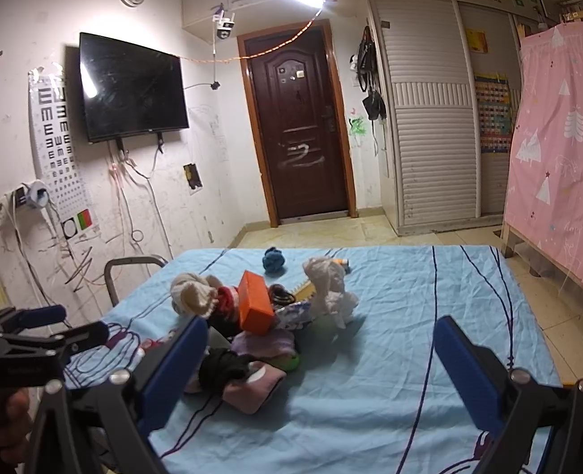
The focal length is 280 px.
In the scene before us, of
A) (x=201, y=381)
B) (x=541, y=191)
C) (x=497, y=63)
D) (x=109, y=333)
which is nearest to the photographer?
(x=109, y=333)

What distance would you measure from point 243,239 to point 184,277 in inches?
97.72

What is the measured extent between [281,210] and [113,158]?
1946mm

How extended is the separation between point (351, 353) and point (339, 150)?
2.611 metres

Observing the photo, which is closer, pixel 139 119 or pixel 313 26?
pixel 139 119

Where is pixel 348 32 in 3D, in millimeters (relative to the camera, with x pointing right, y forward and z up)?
(476, 2045, 1950)

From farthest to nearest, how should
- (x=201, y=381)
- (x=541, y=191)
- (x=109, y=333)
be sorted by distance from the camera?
(x=541, y=191), (x=201, y=381), (x=109, y=333)

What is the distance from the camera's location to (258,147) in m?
2.622

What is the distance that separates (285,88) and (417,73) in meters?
1.314

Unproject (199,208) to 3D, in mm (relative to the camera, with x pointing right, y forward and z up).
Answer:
(-703, 2018, 214)

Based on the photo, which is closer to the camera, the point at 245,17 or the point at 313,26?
the point at 245,17

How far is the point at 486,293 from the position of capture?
25.4 centimetres

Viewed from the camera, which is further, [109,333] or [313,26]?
[313,26]

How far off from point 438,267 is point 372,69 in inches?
78.19

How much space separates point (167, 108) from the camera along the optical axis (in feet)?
4.888

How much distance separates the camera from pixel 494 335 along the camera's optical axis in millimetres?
201

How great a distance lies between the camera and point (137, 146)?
4.329ft

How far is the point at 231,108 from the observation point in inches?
98.46

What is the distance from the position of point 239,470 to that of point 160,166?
171.0cm

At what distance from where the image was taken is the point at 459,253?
0.346 m

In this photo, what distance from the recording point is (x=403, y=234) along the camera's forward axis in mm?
2155

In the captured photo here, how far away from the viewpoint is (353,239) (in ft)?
7.444

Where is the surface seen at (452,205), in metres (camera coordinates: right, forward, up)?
(1.317, 1.995, 0.268)
